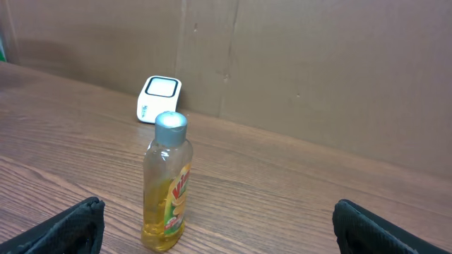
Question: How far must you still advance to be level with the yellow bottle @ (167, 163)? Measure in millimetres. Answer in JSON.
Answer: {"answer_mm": 114}

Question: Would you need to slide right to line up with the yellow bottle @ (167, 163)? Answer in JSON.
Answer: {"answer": false}

